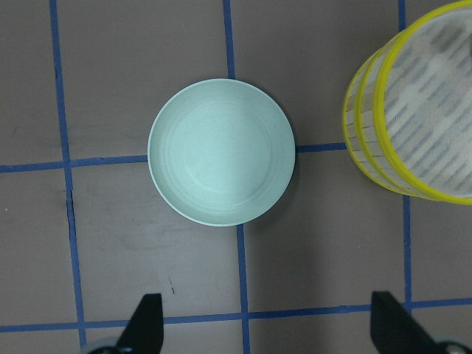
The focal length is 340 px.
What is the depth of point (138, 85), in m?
0.48
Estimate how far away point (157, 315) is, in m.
0.14
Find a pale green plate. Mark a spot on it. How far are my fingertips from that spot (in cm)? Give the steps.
Where the fingertips would meet: at (264, 300), depth: about 16.0 cm
Pale green plate: at (222, 145), depth: about 48.2 cm
Ahead = object depth - fingertip depth = 48.2 - 16.0 = 32.2 cm
Right of the fingertips: about -3.6 cm
Down from the fingertips: about -10.2 cm
Distance = sqrt(ahead^2 + right^2 + down^2) = sqrt(32.2^2 + (-3.6)^2 + (-10.2)^2) = 34.0 cm
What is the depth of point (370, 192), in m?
0.49
